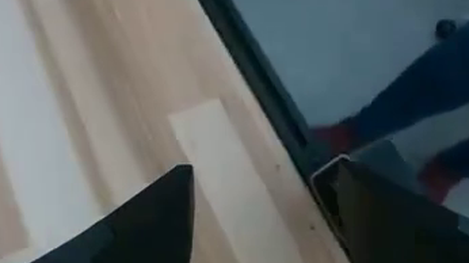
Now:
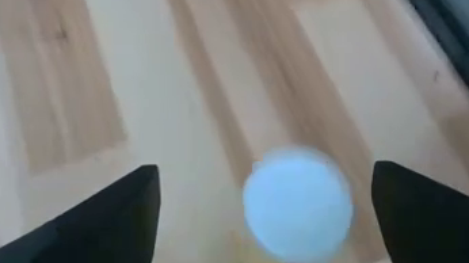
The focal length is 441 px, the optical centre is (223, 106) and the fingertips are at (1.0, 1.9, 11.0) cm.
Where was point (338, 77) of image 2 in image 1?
[202, 175]
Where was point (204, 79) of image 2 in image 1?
[95, 183]
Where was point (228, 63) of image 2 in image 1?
[115, 167]
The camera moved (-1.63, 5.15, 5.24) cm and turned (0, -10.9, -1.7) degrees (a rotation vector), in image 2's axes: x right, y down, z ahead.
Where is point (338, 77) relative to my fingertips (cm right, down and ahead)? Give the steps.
Match in image 1: (202, 175)
Lens distortion: small
Corrected for the turn = (202, 175) rotated by (0, 10.9, 1.7) degrees = (284, 176)
Parallax in y = 176 - 77 = 99 px
Pixels from centre = 176 - 106 = 70 px
Depth = (focal length * move down - pixels from centre * move ahead) / parallax = (441 * 5.15 - 70 * 5.24) / 99 = (2271.15 - 366.8) / 99 = 1904.35 / 99 = 19.2 cm
Right of the camera = (x - centre x) * depth / focal length = (338 - 223) * 19.2 / 441 = 5.0 cm
Down from the camera = (y - centre y) * depth / focal length = (77 - 106) * 19.2 / 441 = -1.3 cm
From the fingertips = (right, down, depth) - fingertips = (5.0, -1.3, 19.2) - (1.0, 1.9, 11.0) = (4.0, -3.2, 8.2) cm
Between the fingers? no
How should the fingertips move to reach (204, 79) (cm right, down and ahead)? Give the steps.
Match in image 1: (95, 183)
Lens distortion: small
Corrected for the turn = (95, 183) rotated by (0, 10.9, 1.7) degrees = (180, 178)
Parallax in y = 178 - 79 = 99 px
Pixels from centre = 178 - 106 = 72 px
Depth = (focal length * move down - pixels from centre * move ahead) / parallax = (441 * 5.15 - 72 * 5.24) / 99 = (2271.15 - 377.28) / 99 = 1893.87 / 99 = 19.1 cm
Right of the camera = (x - centre x) * depth / focal length = (204 - 223) * 19.1 / 441 = -0.8 cm
Down from the camera = (y - centre y) * depth / focal length = (79 - 106) * 19.1 / 441 = -1.2 cm
From the fingertips = (right, down, depth) - fingertips = (-0.8, -1.2, 19.1) - (1.0, 1.9, 11.0) = (-1.8, -3.1, 8.1) cm
Between the fingers? no
